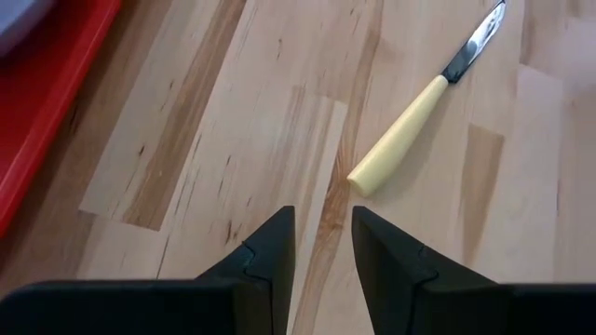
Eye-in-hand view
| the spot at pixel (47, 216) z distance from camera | 157 mm |
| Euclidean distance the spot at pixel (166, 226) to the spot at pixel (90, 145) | 63 mm |
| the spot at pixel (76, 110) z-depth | 170 mm |
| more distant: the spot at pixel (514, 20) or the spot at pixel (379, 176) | the spot at pixel (514, 20) |
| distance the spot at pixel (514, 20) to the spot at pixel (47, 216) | 364 mm |
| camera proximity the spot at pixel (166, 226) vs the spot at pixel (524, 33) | the spot at pixel (166, 226) |
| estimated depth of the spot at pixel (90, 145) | 168 mm |
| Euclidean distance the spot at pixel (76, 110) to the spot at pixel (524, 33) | 340 mm |
